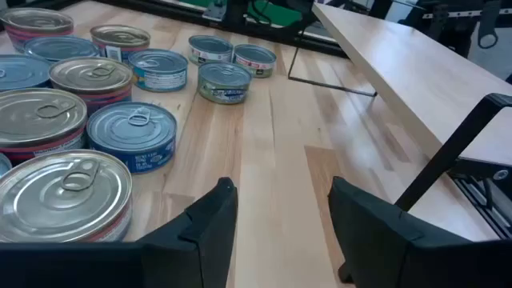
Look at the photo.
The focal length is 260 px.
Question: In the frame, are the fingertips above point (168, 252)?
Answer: yes

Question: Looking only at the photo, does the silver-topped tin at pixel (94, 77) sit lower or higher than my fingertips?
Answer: higher

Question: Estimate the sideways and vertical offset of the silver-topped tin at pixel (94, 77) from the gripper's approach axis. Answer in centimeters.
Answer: 20.8 cm to the left; 2.8 cm up

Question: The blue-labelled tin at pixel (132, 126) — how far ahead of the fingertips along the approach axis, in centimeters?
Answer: 16.6 cm

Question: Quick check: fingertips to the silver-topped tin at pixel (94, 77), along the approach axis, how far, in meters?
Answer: 0.221 m

